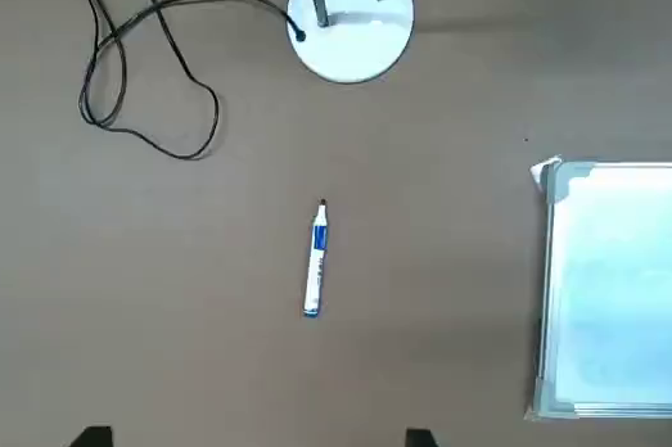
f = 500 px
Q1. Please report the distance between the fingertips and the marker. (in cm) Just the number.
A1. 43.5

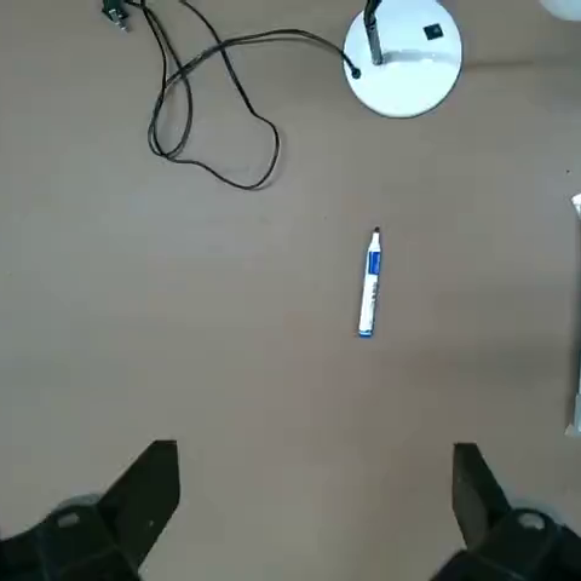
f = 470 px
Q2. Please report the distance between the fingertips and the marker. (in cm) Just the number.
A2. 44.0

